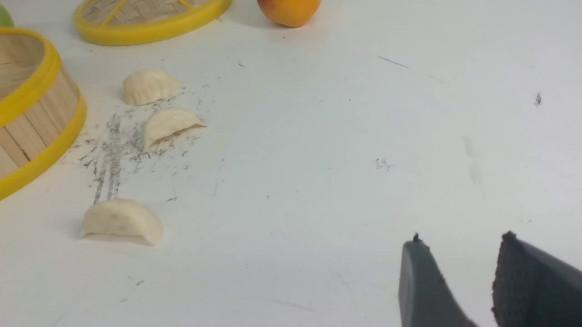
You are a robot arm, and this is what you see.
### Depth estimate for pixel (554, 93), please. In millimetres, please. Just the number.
339

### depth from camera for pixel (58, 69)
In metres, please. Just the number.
0.350

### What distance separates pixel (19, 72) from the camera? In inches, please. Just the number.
16.1

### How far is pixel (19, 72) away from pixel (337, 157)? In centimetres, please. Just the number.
33.0

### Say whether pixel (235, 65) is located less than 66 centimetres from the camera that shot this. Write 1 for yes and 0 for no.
1

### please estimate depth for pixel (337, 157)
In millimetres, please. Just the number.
318

